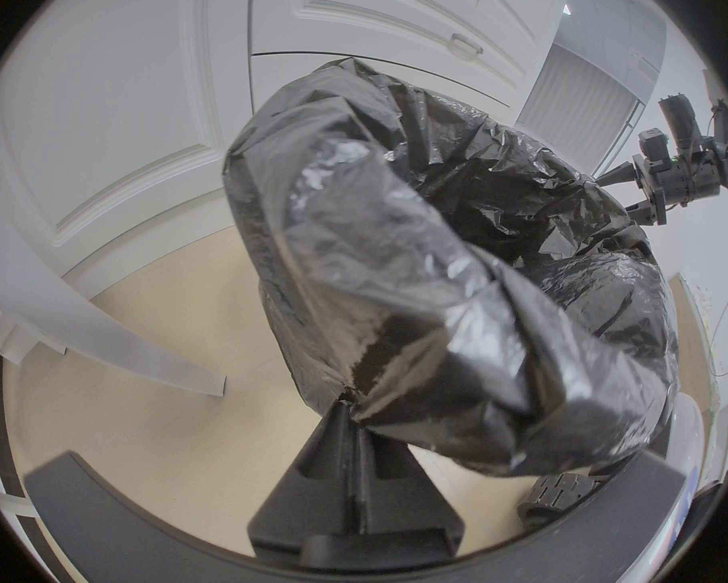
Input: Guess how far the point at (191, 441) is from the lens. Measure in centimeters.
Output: 16.1 centimeters from the camera.
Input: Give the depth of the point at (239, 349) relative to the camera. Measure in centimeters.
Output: 23.2 centimeters or so.
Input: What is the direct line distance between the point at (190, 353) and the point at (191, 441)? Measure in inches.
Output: About 4.4 inches, straight-line.
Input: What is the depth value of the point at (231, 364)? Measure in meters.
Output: About 0.220 meters from the camera.
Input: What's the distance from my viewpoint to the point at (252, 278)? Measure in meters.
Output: About 0.288 meters from the camera.
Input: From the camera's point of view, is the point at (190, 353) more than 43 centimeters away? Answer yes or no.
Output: No
